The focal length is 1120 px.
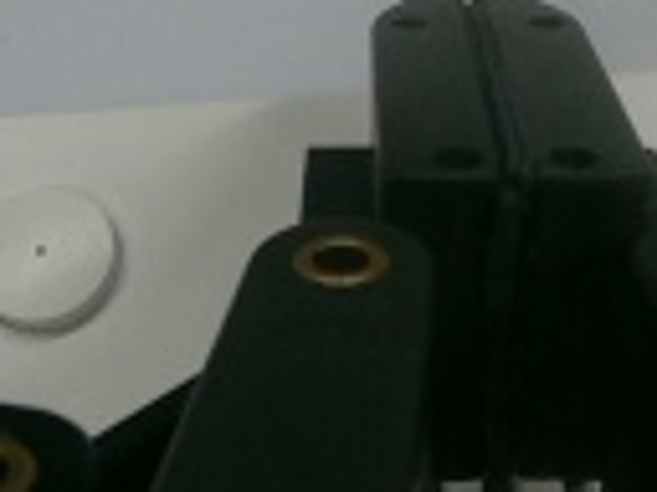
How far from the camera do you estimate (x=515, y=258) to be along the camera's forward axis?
8.1 centimetres

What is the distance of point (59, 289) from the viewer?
10.8 cm

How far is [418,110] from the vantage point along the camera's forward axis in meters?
0.088

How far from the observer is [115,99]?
0.510 feet

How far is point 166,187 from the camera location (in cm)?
11.4

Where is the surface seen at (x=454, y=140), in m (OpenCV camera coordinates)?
(0.010, -0.008, 0.083)

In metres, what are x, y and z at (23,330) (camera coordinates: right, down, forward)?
(-0.029, 0.008, 0.108)

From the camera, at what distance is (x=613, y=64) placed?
154 millimetres

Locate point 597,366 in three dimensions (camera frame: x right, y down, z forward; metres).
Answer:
(0.020, 0.009, 0.083)

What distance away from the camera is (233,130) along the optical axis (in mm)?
115

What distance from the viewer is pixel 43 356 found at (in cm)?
10.8

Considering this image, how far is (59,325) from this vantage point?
0.108m

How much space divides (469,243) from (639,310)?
1.3 cm
